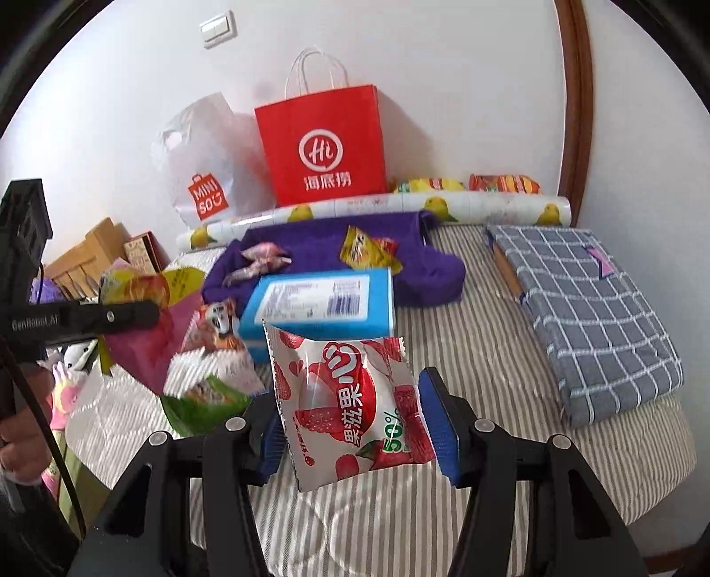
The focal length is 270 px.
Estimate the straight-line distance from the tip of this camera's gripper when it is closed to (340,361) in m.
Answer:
0.029

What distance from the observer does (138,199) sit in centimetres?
62.9

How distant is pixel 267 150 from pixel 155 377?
1.553 ft

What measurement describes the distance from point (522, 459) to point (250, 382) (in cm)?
25.4

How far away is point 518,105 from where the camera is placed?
0.418m

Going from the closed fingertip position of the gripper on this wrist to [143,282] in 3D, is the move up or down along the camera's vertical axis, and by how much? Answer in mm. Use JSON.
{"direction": "up", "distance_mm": 50}

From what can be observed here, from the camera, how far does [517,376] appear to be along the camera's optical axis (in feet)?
0.766

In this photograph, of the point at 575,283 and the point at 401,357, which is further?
the point at 575,283

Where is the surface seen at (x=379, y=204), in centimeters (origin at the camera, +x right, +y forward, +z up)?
(3.3, 46.6, 17.3)

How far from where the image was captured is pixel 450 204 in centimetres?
44.9

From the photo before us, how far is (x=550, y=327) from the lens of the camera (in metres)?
0.229

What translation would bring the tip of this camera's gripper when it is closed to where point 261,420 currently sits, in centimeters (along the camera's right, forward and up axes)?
(-3.3, -5.2, -0.1)

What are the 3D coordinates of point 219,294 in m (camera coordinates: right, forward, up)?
(-0.196, 0.343, 0.010)

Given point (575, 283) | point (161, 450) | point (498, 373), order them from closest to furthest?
point (161, 450) < point (498, 373) < point (575, 283)

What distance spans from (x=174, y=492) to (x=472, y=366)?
26.1 cm

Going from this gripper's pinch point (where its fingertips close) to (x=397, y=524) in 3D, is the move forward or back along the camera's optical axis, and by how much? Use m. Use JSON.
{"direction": "forward", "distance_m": 0.026}

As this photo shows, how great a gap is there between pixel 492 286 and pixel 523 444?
310mm

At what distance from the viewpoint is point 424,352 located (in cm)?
27.6

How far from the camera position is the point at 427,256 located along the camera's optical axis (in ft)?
1.128

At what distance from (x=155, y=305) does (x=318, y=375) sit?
13.4 cm

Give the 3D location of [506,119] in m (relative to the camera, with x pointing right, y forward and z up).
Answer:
(0.328, 0.449, 0.411)

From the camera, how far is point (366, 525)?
15.6 centimetres

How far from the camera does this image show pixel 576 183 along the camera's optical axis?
46.9 centimetres

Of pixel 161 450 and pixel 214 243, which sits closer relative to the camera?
pixel 161 450

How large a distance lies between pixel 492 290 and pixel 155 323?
0.368m

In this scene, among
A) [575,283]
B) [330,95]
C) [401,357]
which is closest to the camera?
[401,357]

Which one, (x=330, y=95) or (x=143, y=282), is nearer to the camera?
(x=143, y=282)
